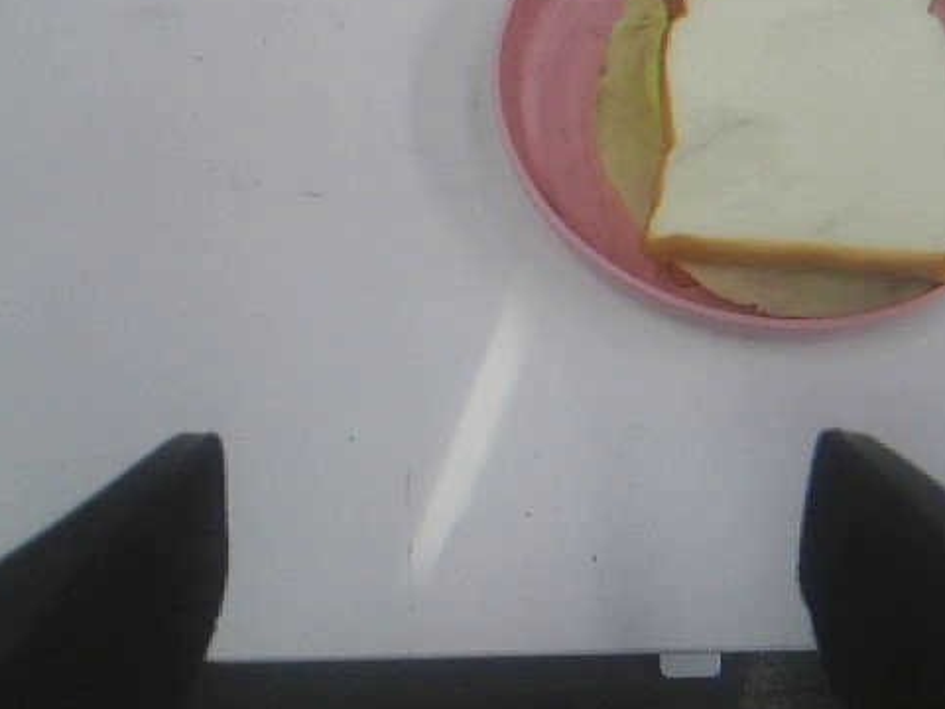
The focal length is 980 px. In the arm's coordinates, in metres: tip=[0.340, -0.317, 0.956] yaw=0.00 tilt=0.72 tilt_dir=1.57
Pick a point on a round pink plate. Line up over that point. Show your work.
Round pink plate: pixel (558, 71)
Where the gripper would land: (501, 574)
Offset right in the image ≈ 0.022 m
Offset up in the image ≈ 0.194 m
Image right, in the arm's axes = (cos(yaw), sin(yaw)) = (cos(0.00), sin(0.00)) = (1.000, 0.000)
Image up, in the arm's axes = (-sin(yaw), cos(yaw)) = (0.000, 1.000)
Move = offset right × image right + offset up × image up = 0.022 × (1.000, 0.000) + 0.194 × (0.000, 1.000) = (0.022, 0.194) m
New position = tip + move = (0.340, -0.317) + (0.022, 0.194) = (0.362, -0.123) m
Length of the move = √(0.022² + 0.194²) = 0.195 m
Lined up before the move (within 0.02 m)? 0.195 ≥ 0.02, so no
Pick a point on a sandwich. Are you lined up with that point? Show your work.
Sandwich: pixel (812, 109)
Where the gripper would land: (501, 574)
Offset right in the image ≈ 0.106 m
Offset up in the image ≈ 0.151 m
Image right, in the arm's axes = (cos(yaw), sin(yaw)) = (cos(0.00), sin(0.00)) = (1.000, 0.000)
Image up, in the arm's axes = (-sin(yaw), cos(yaw)) = (0.000, 1.000)
Move = offset right × image right + offset up × image up = 0.106 × (1.000, 0.000) + 0.151 × (0.000, 1.000) = (0.106, 0.151) m
New position = tip + move = (0.340, -0.317) + (0.106, 0.151) = (0.446, -0.166) m
Length of the move = √(0.106² + 0.151²) = 0.184 m
Lined up (within 0.02 m)? 0.184 ≥ 0.02, so no
